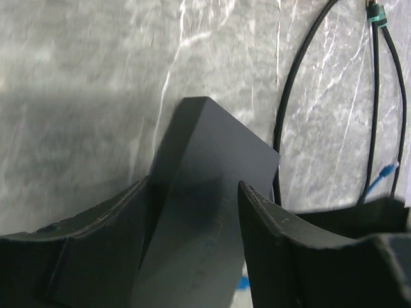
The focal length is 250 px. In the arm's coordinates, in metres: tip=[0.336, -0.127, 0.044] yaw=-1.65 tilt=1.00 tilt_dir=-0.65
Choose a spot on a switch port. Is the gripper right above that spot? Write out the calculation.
Switch port: at (221, 154)
Going straight down, the gripper lands at: (189, 184)
Error right in the picture ≈ 0.028 m
Error up in the picture ≈ 0.016 m
Picture right, in the arm's axes = (cos(yaw), sin(yaw)) = (cos(-1.65), sin(-1.65)) = (-0.079, -0.997)
Picture up, in the arm's axes = (-sin(yaw), cos(yaw)) = (0.997, -0.079)
Move = error right · picture right + error up · picture up = 0.028 · (-0.079, -0.997) + 0.016 · (0.997, -0.079) = (0.014, -0.029) m
Target = tip + move = (0.336, -0.127) + (0.014, -0.029) = (0.350, -0.156) m
Distance to move = √(0.014² + (-0.029)²) = 0.032 m
Lined up (within 0.02 m)? 0.032 ≥ 0.02, so no
